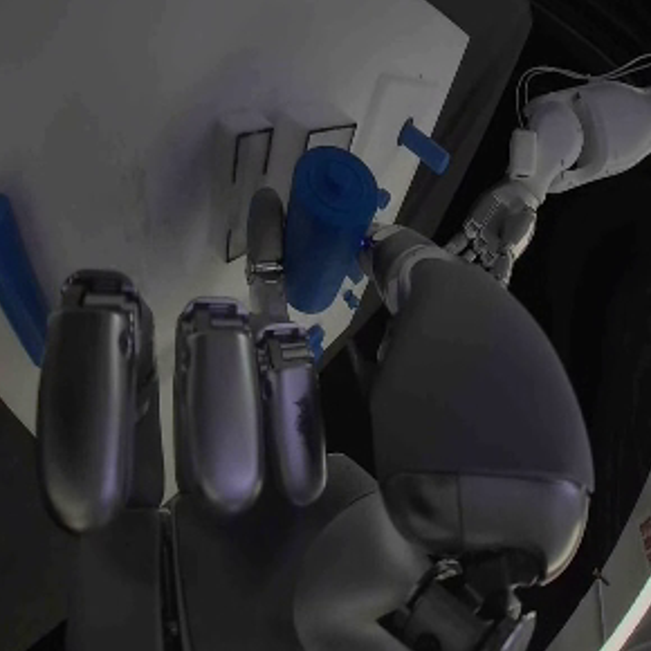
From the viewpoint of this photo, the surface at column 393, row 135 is 22 centimetres away.
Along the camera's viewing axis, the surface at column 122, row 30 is 6 centimetres out.
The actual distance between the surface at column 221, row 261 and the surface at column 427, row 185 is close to 35 centimetres.
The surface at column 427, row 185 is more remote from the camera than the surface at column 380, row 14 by 28 centimetres.
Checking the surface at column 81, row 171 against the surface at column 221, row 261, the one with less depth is the surface at column 81, row 171.
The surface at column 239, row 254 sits 14 centimetres from the camera.
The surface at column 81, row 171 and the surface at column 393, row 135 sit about 21 centimetres from each other.
